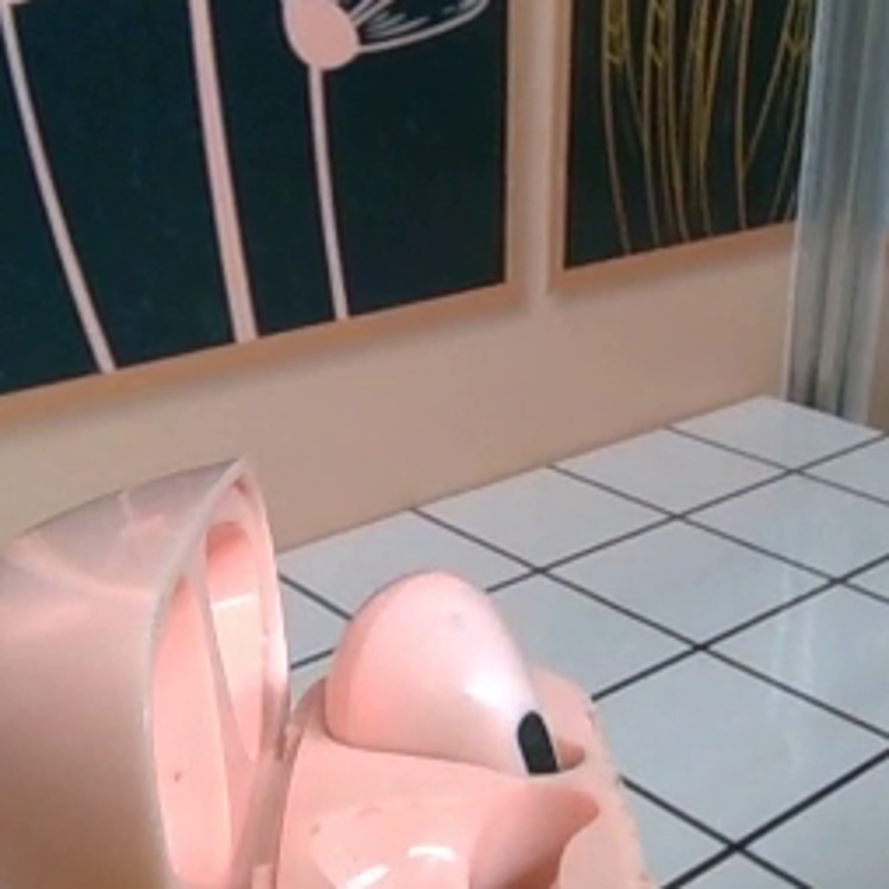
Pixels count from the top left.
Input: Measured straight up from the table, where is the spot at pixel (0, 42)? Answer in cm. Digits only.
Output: 25.0
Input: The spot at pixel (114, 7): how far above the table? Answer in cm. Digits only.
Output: 26.0
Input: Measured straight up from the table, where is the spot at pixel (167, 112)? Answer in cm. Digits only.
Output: 21.7
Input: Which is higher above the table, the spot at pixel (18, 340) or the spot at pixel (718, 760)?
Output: spot at pixel (18, 340)
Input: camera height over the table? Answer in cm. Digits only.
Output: 29.4
